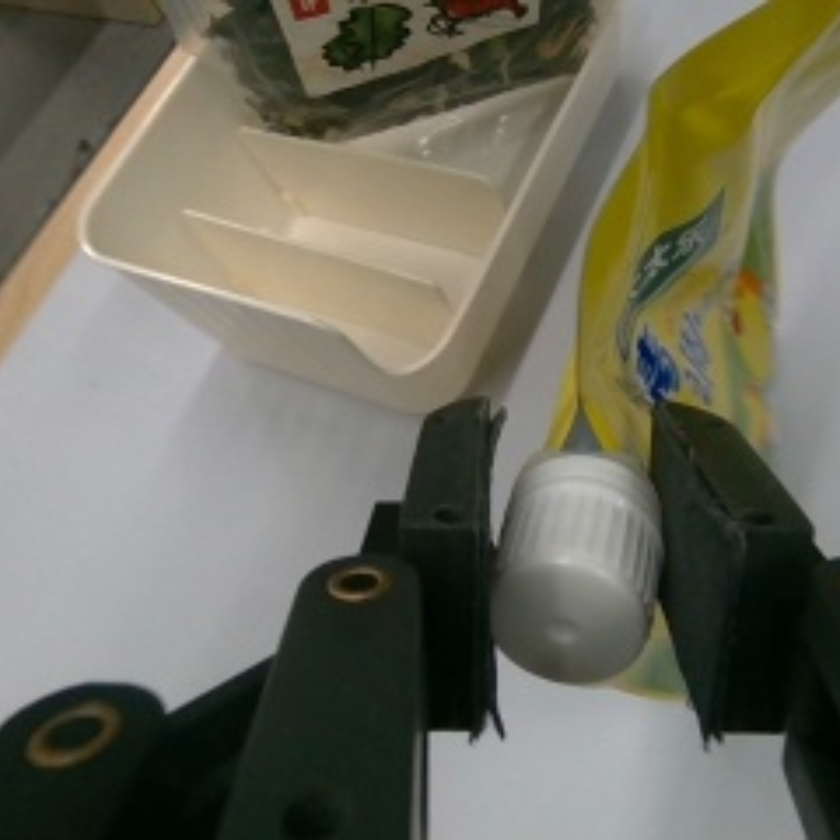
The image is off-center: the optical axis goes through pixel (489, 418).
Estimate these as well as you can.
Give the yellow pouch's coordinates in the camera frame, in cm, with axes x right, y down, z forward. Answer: (3.8, -3.2, 15.3)
